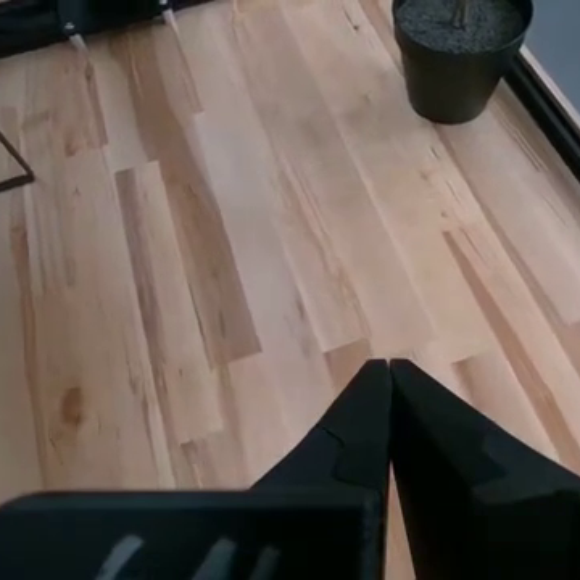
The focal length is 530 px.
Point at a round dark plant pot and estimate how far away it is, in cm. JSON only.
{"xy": [453, 79], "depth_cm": 47.4}
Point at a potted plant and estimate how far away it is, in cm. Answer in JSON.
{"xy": [456, 34], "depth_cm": 46.4}
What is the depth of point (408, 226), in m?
0.480
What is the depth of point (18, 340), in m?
0.442
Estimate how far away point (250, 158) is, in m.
0.526
